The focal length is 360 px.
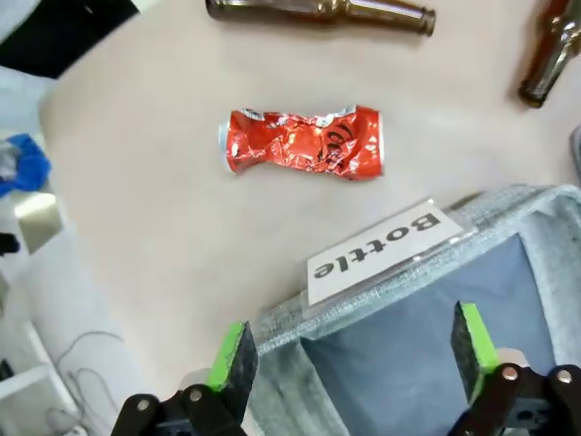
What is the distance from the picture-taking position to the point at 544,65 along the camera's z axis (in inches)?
9.12

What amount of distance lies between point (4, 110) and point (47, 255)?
3.117 ft

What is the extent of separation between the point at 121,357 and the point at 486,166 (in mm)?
1177

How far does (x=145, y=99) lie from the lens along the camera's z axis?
0.32 m

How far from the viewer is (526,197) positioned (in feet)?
0.71

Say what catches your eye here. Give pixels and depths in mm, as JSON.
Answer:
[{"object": "red can", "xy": [304, 144], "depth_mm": 262}]

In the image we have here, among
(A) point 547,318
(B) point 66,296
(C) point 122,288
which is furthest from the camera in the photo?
(B) point 66,296

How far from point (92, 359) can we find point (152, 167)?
3.561 ft

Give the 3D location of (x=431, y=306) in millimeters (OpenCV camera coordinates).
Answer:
(116, 73, 278)

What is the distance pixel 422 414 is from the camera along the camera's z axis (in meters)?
0.28

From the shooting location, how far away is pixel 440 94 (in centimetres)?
28.1

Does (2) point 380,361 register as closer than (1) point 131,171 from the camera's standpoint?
Yes

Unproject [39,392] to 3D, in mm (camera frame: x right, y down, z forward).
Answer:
(-984, 680, 1054)

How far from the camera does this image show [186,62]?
31.4 cm

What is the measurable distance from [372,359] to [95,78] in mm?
391

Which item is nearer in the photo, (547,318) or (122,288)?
(547,318)

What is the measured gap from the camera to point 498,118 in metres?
0.27

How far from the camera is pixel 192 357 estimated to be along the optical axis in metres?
0.31
